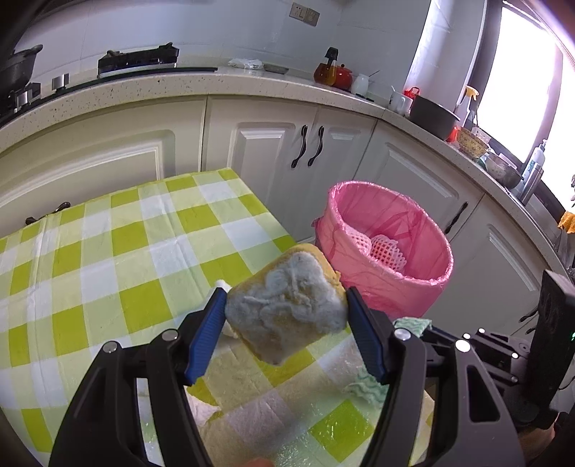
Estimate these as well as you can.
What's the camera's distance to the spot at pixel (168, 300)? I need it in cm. ~22.0 centimetres.
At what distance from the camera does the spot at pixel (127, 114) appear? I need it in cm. ~25.9 centimetres.
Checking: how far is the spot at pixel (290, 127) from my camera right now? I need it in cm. ~51.0 centimetres.
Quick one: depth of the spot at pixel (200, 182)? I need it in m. ~0.396 metres.
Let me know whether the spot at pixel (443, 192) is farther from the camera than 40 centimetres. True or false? True.
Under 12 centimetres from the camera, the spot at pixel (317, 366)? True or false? False.
